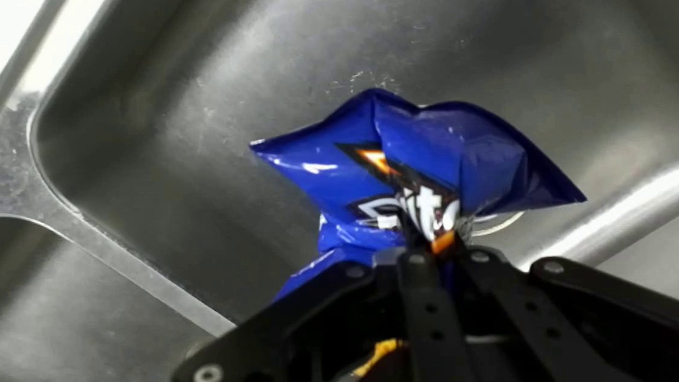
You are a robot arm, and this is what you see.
Query: Please give distance of the blue packet near (430, 140) from the point at (221, 160).
[A] 0.30 metres [B] 0.21 metres
Result: A
Query: Give me the range from the camera to the blue packet near (430, 140).
[A] 0.27 metres [B] 0.04 metres [C] 0.07 metres [D] 0.14 metres
Result: D
Query: i need the depth for the point at (205, 64)
[A] 0.18 metres [B] 0.37 metres
Result: B
Query: Estimate the camera's range to the point at (352, 194).
[A] 0.10 metres [B] 0.15 metres
Result: B
Query: So how far away from us is the point at (97, 252) in this picture?
[A] 1.26 metres [B] 0.15 metres [C] 0.62 metres [D] 0.31 metres
Result: D
Query: Which is closer to where the photo was taken from, the point at (648, 299) or the point at (99, 193)?
[A] the point at (99, 193) [B] the point at (648, 299)
Result: B
Query: Range to the point at (234, 236)?
[A] 0.29 metres [B] 0.80 metres [C] 0.57 metres [D] 0.41 metres
Result: D
Query: I want to know how far the point at (221, 160) is from the camera.
[A] 0.59 metres [B] 0.41 metres
Result: B
